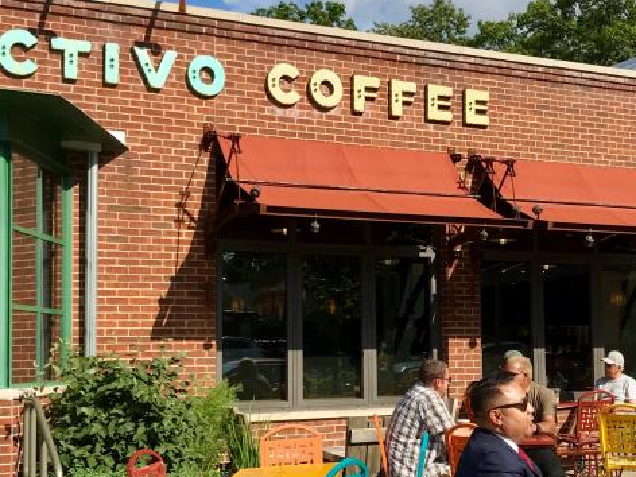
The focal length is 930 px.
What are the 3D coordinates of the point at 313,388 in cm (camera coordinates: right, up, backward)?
(-4, -151, -932)

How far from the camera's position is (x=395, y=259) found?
9822mm

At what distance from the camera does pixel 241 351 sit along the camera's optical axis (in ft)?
30.0

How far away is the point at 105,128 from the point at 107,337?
6.19 ft

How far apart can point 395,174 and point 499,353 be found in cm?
249

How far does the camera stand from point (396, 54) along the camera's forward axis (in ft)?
32.9

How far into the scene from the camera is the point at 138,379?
7.63 metres

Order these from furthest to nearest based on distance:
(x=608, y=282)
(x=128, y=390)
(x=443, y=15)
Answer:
(x=443, y=15), (x=608, y=282), (x=128, y=390)

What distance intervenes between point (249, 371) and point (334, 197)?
6.39ft

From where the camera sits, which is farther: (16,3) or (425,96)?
(425,96)

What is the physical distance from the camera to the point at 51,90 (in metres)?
8.60

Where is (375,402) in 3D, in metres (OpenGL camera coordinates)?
(0.59, -1.68, -9.49)

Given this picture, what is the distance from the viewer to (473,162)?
9.99m

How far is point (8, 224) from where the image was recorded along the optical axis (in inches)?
291

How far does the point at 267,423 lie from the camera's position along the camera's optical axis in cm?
883

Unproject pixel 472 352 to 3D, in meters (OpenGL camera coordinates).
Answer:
(1.66, -1.23, -9.92)

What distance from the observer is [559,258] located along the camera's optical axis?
10.6 meters

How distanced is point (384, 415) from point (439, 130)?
122 inches

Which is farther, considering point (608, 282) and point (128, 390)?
point (608, 282)

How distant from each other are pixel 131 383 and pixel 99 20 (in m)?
3.42

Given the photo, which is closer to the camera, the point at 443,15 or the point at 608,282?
the point at 608,282

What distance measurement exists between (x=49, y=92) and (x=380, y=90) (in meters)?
3.44

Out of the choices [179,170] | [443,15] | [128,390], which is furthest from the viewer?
[443,15]
